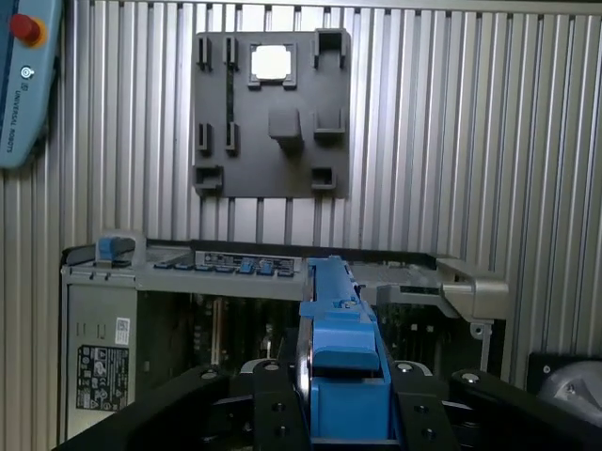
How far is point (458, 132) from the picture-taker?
489 mm

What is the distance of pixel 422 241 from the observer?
497mm

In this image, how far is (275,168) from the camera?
49.2 centimetres

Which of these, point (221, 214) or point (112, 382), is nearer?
point (112, 382)

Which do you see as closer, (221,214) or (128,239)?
(128,239)

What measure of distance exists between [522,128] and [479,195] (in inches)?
4.17

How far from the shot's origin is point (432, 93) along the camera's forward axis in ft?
1.60

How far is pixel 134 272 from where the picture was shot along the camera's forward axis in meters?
0.34

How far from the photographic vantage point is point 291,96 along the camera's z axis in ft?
1.59

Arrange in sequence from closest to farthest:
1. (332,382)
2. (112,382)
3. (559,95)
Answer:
(332,382) < (112,382) < (559,95)

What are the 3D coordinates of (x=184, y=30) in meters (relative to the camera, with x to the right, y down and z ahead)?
(-0.159, -0.266, 0.492)

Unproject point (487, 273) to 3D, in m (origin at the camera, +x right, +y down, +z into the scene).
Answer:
(0.179, 0.045, 0.354)

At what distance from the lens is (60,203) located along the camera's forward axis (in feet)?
1.67

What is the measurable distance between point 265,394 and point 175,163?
1.514ft

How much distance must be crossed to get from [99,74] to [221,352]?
0.41 meters

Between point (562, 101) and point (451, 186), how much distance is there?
7.21 inches

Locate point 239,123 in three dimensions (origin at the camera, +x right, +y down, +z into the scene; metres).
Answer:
(-0.084, -0.139, 0.489)

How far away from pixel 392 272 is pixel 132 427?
36.2 cm

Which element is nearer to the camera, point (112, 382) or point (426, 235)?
point (112, 382)

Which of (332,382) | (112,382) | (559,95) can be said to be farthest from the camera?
(559,95)

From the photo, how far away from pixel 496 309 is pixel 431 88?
302mm

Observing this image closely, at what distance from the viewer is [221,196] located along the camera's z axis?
0.50 metres

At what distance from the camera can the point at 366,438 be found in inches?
3.64
